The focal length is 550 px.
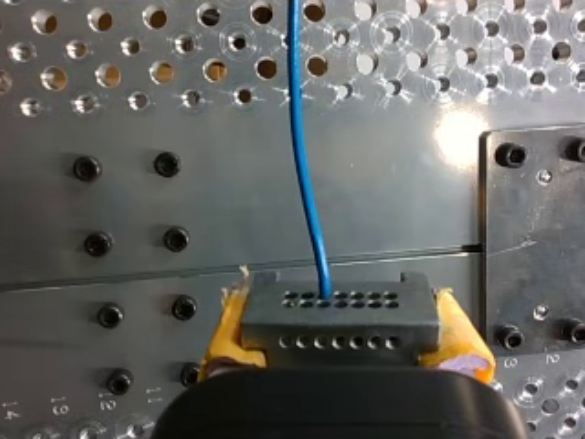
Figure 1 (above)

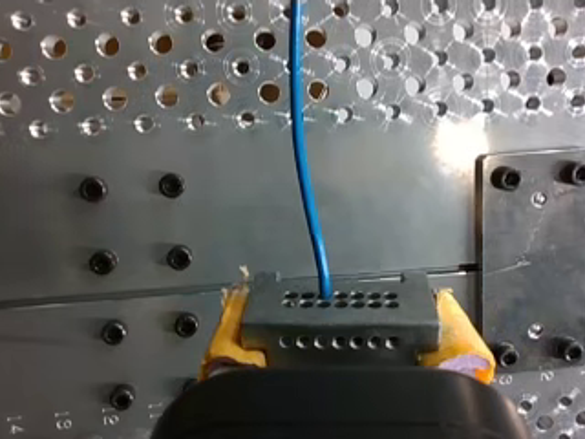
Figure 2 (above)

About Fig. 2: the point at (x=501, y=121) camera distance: 9.0 inches.
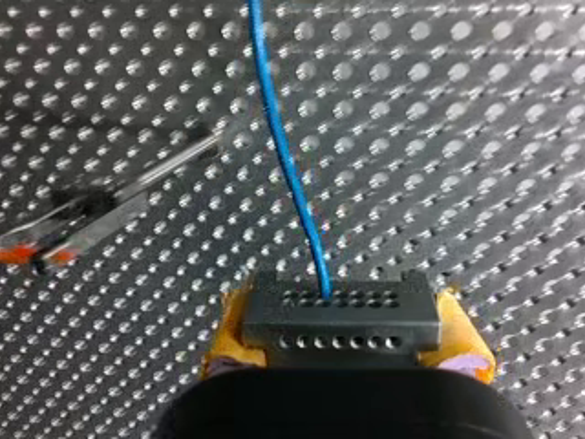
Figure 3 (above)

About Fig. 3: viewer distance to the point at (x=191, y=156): 11.6 inches.
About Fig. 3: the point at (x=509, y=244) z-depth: 12.0 inches.
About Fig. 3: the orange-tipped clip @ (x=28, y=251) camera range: 7.4 inches.
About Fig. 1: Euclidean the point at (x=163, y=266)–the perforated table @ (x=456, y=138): 5.2 inches.
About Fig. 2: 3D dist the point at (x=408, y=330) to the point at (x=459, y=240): 5.5 inches.
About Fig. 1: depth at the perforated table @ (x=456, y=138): 8.9 inches.
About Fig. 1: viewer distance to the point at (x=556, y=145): 8.8 inches.
